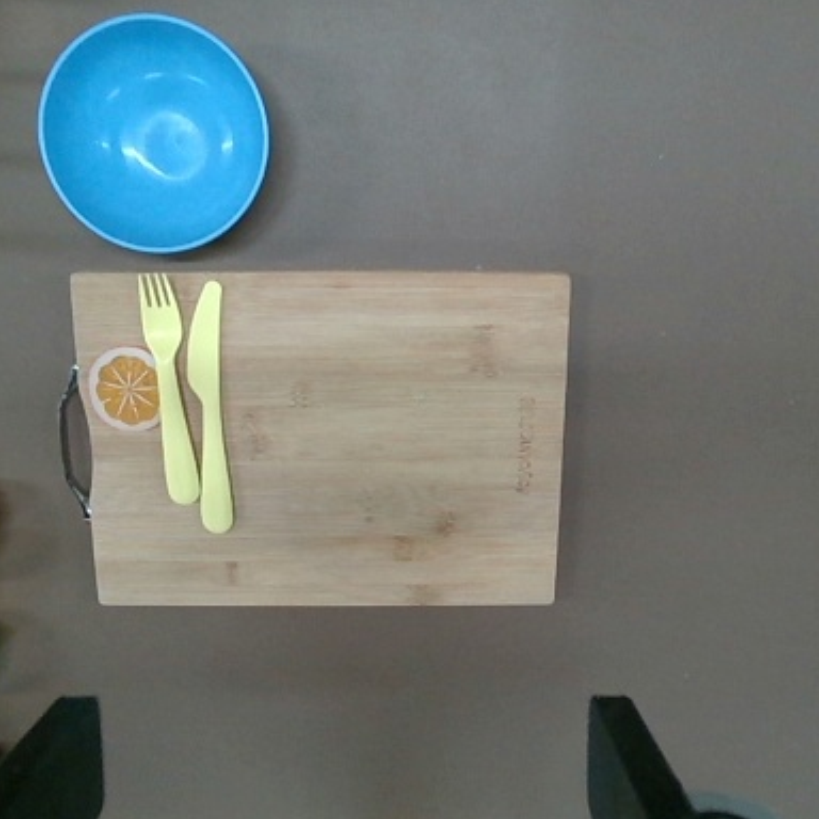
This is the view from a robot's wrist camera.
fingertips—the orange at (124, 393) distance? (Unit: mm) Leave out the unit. 437
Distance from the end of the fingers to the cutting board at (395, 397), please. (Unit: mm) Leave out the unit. 405
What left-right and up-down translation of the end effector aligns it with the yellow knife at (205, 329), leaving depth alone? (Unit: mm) left 119; up 76
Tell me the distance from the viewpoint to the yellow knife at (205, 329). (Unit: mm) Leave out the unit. 550
